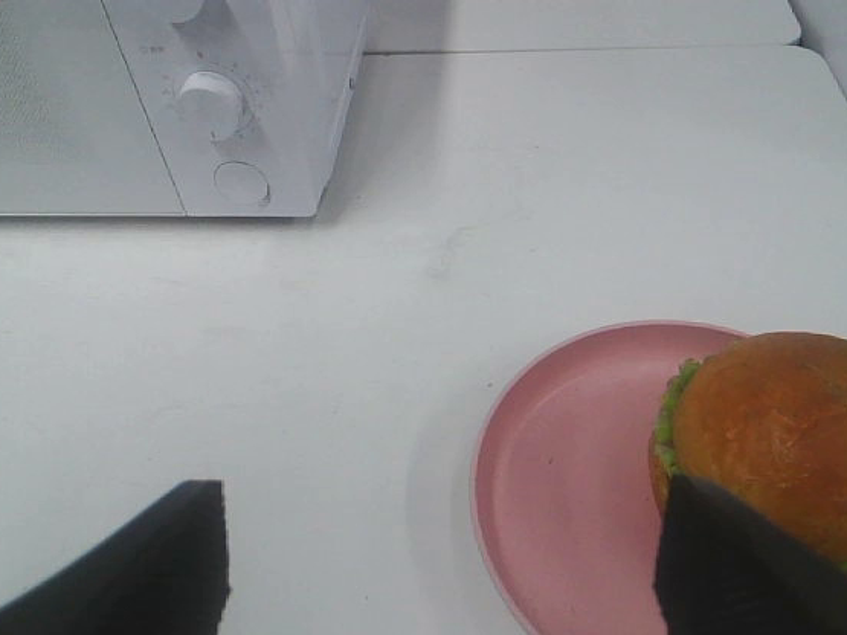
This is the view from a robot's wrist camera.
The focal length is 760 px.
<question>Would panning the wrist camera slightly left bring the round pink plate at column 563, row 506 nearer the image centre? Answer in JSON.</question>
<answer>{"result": "no"}</answer>
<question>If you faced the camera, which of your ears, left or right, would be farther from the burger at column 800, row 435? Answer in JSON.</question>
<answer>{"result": "right"}</answer>
